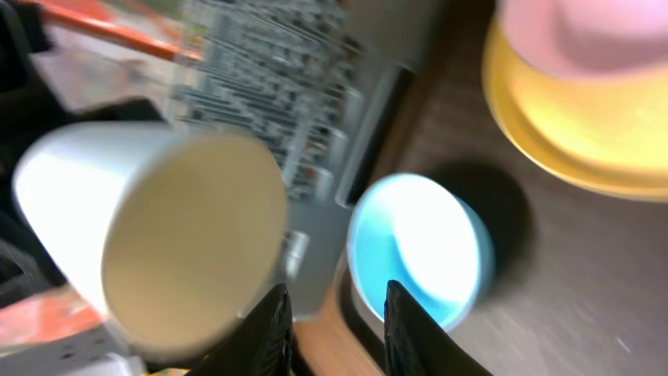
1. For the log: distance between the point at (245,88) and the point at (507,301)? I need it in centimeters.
About 50.0 centimeters apart.
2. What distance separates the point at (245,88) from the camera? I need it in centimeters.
The camera is 57.8 centimeters from the point at (245,88).
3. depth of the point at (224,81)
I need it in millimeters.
Somewhere near 638 millimeters.
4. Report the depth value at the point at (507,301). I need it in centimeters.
Roughly 24.3 centimeters.
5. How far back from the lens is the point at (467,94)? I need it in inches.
Roughly 11.1 inches.
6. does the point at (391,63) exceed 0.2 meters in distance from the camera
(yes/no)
Yes
